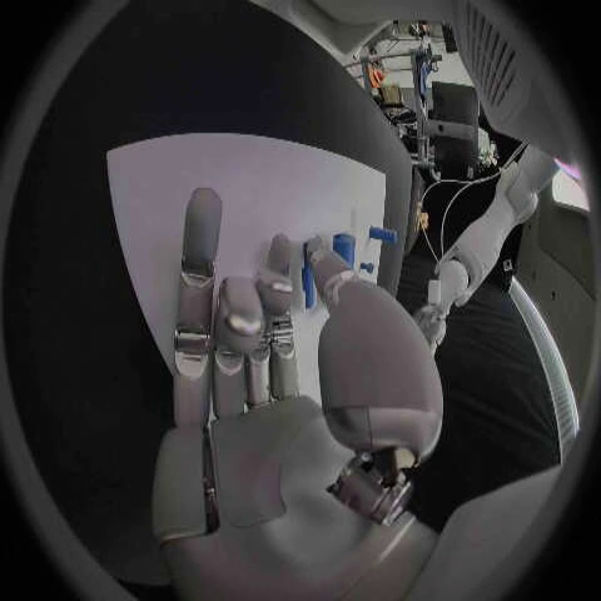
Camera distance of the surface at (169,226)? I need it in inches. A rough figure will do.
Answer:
3 inches
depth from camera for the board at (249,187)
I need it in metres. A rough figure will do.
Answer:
0.10 metres
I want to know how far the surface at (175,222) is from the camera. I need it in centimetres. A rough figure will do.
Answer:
7 centimetres
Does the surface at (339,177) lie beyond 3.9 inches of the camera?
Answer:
Yep
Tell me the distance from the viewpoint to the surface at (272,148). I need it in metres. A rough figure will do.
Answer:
0.10 metres
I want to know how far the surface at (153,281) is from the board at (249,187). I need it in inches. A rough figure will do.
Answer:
3 inches
